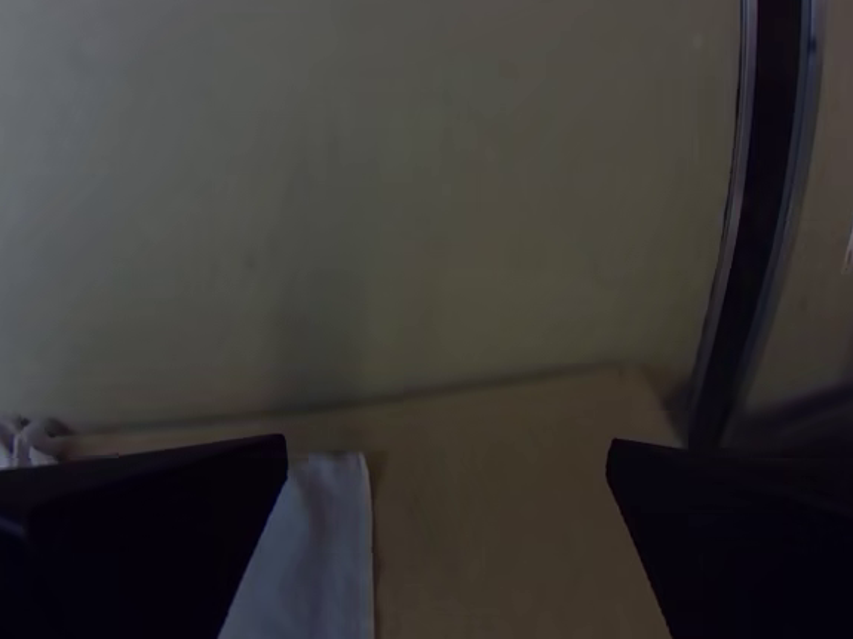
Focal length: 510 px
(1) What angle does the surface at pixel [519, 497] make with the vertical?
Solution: Approximately 90 degrees
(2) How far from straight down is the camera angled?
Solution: Approximately 56 degrees
